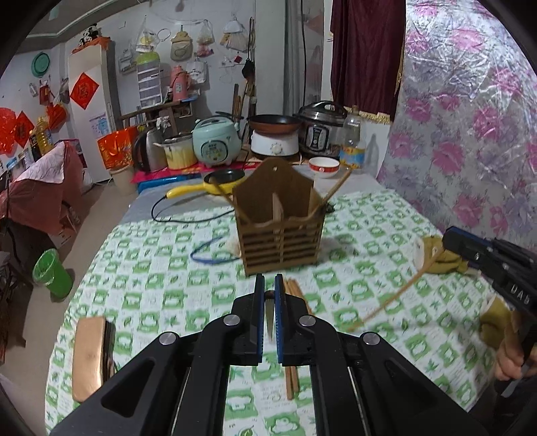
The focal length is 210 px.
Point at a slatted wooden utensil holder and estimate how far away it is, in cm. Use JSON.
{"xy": [280, 193], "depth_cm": 35.7}
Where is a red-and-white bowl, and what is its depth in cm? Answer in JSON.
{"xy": [323, 167], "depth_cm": 72.7}
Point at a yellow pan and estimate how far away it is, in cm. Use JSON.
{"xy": [228, 179], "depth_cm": 67.8}
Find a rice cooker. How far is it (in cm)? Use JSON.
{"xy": [215, 138], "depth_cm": 77.9}
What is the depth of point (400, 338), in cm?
24.5
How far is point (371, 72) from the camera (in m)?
0.637
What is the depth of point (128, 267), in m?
0.386
